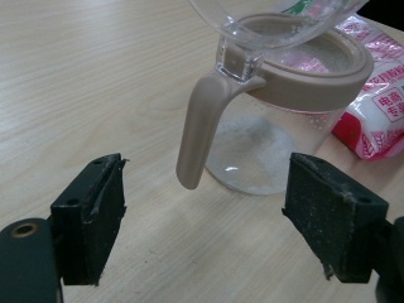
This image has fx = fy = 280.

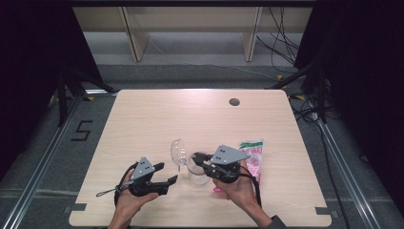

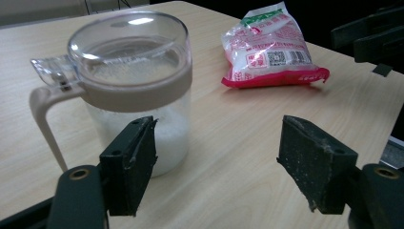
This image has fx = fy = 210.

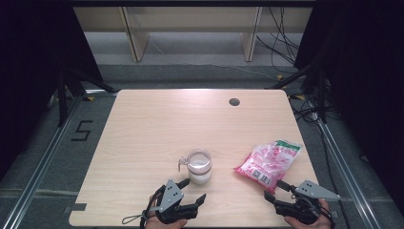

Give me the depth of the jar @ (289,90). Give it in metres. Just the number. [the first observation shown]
0.126
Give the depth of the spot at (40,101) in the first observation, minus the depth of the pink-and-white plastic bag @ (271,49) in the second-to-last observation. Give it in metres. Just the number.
-0.052
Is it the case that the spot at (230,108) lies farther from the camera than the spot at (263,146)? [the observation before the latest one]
yes
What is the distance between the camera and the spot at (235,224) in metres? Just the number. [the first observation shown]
0.173
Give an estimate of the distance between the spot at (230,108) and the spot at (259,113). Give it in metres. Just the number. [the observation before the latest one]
0.035
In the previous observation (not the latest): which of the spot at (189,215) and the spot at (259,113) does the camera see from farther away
spot at (259,113)
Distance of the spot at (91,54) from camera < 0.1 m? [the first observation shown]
no
